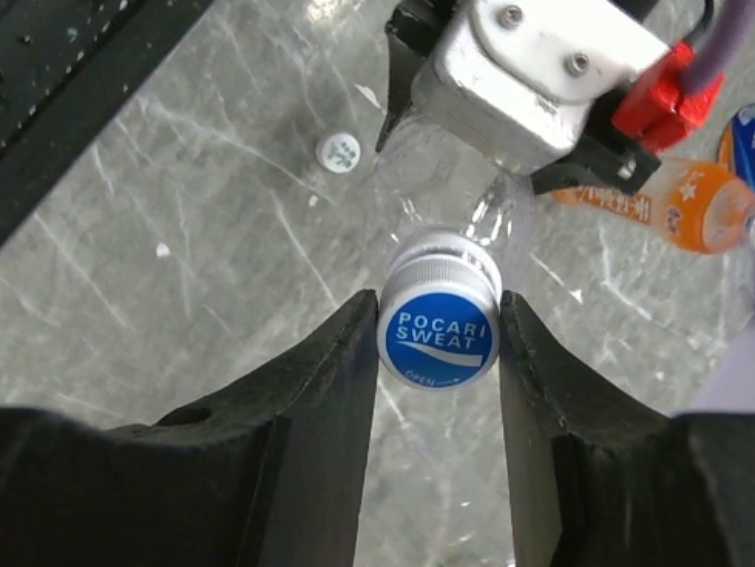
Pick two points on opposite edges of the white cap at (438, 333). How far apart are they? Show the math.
Actual span ≈ 3.8 cm
Edge pixels: (435, 390), (444, 231)
Span in pixels = sqrt((444 - 435)^2 + (390 - 231)^2) = 159 px
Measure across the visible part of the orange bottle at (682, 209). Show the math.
Actual span ≈ 5.9 cm
Edge pixels: (670, 242), (701, 161)
Span in pixels = sqrt((701 - 670)^2 + (242 - 161)^2) = 87 px
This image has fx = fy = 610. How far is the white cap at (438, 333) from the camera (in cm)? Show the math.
Depth = focal length * actual span / span in pixels = 610 * 3.8 / 159 = 14.6 cm
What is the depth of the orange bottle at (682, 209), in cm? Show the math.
Depth = focal length * actual span / span in pixels = 610 * 5.9 / 87 = 41.4 cm
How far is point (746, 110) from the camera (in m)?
0.651
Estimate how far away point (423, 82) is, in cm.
15.5
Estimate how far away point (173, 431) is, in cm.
6.6
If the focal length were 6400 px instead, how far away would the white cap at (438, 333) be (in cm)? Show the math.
Depth = focal length * actual span / span in pixels = 6400 * 3.8 / 159 = 153.0 cm
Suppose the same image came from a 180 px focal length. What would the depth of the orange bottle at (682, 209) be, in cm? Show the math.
Depth = focal length * actual span / span in pixels = 180 * 5.9 / 87 = 12.2 cm
